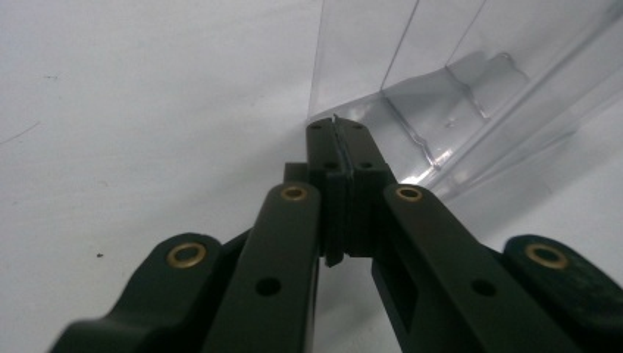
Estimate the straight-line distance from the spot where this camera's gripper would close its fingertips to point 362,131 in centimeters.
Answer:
1.7

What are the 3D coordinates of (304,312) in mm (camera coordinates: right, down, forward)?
(-1, 21, 50)

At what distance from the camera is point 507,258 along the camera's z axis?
6.4 centimetres

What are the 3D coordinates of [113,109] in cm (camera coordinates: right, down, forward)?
(-8.2, -2.8, 13.1)

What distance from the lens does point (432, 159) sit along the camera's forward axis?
14.3cm

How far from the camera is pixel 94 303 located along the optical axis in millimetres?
98

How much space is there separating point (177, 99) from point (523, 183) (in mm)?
155

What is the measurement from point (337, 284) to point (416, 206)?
4.7 cm

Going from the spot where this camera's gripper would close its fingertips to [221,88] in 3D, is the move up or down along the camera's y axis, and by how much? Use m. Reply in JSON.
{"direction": "up", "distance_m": 0.035}

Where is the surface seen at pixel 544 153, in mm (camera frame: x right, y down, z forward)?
(109, -11, 148)

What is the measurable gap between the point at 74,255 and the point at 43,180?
0.032m

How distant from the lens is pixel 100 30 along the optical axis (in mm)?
151

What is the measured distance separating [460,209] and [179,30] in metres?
0.155

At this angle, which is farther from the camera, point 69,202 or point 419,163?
point 419,163

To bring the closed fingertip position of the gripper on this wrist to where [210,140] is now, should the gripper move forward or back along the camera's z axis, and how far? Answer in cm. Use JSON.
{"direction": "forward", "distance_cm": 2.2}

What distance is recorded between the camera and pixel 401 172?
0.431 ft

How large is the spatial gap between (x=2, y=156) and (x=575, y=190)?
232 millimetres

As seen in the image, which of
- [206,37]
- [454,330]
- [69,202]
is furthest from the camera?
[206,37]

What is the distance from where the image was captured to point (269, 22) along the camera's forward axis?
6.61 inches

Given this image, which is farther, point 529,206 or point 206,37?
point 206,37

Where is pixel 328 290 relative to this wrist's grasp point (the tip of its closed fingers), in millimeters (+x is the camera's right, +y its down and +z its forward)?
(1, 43, 0)

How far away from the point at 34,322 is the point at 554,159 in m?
0.208

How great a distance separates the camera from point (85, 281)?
10.0 cm

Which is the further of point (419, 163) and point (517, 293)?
point (419, 163)

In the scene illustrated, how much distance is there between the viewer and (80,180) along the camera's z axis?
11.5 centimetres

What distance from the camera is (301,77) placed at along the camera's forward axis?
153 mm

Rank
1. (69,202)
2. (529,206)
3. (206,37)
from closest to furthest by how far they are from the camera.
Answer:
(69,202) < (529,206) < (206,37)
